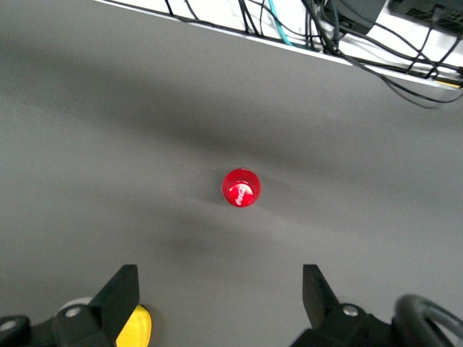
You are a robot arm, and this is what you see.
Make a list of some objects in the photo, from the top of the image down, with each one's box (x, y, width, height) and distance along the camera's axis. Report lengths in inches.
1. red bottle cap: [222, 168, 38, 39]; 11.4 in
2. yellow plastic object: [116, 305, 36, 42]; 17.5 in

